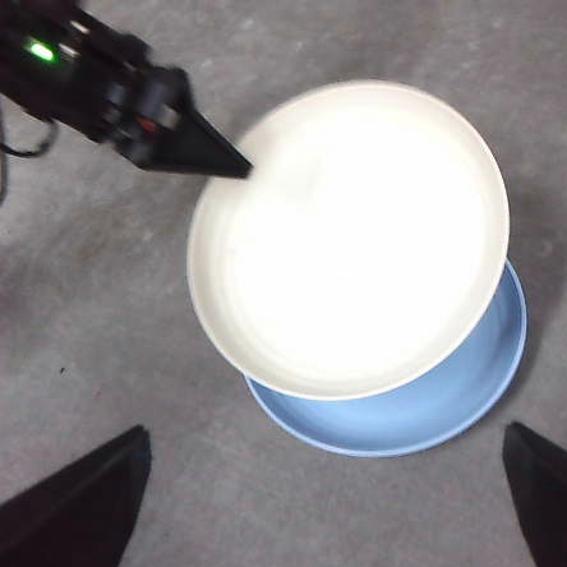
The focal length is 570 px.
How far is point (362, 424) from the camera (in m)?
0.38
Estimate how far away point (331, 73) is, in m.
0.58
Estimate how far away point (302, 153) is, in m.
0.38
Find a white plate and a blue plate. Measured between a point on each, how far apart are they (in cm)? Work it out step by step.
White plate: at (349, 235), depth ≈ 37.1 cm
Blue plate: at (419, 414), depth ≈ 37.5 cm
Gap across the image ≈ 12.5 cm
Depth gap = 37.5 - 37.1 = 0.4 cm
Distance = √(gap across the image² + depth gap²) = √(12.5² + 0.4²) = 12.5 cm
